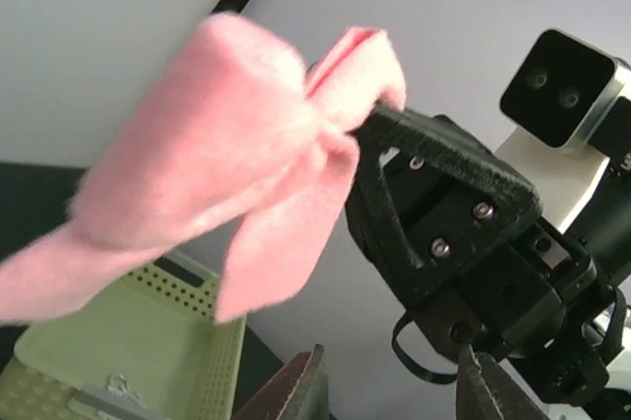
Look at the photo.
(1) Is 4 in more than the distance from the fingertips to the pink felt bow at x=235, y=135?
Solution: yes
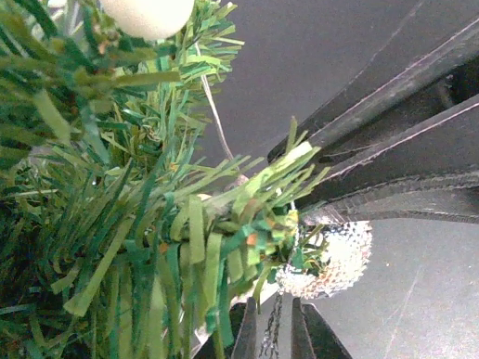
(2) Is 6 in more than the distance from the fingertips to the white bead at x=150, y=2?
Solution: yes
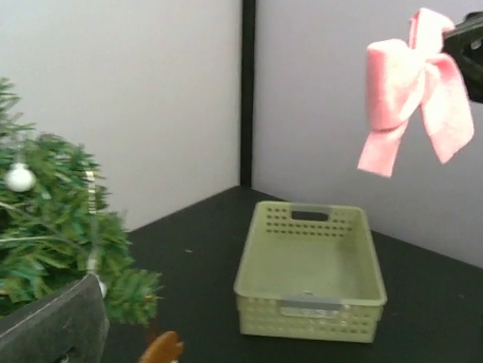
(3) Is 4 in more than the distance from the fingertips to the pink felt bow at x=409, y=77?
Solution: no
